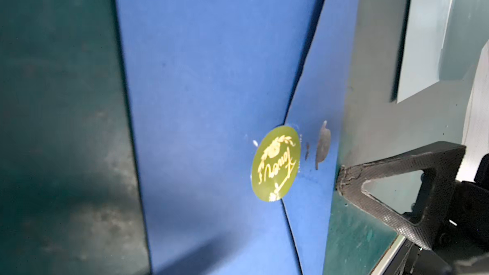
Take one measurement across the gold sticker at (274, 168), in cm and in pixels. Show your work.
Real size: about 3.0 cm
Edge pixels: (268, 201), (283, 125)
Apparent size = sqrt((283 - 268)^2 + (201 - 125)^2) = 77 px
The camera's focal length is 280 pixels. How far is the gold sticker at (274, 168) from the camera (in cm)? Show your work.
Distance from the camera = focal length * real size / apparent size = 280 * 3.0 / 77 = 10.9 cm
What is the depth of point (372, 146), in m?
0.193
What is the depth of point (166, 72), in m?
0.071
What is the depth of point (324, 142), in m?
0.141
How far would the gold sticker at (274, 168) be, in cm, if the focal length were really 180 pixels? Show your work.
Distance from the camera = focal length * real size / apparent size = 180 * 3.0 / 77 = 7.0 cm
